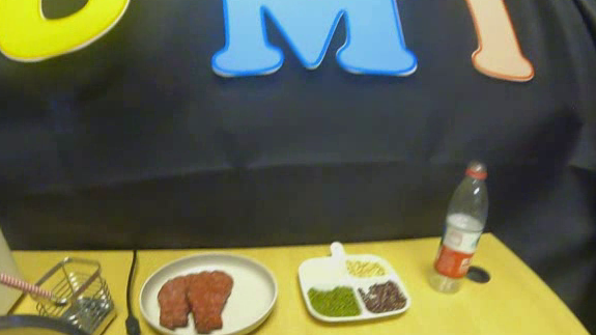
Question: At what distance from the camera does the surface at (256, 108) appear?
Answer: 53.3 centimeters

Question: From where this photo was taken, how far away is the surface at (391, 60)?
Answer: 53.9 centimeters

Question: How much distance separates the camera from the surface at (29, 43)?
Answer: 40.3 centimeters

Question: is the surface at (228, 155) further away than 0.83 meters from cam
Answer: No

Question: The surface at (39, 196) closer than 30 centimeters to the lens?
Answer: No

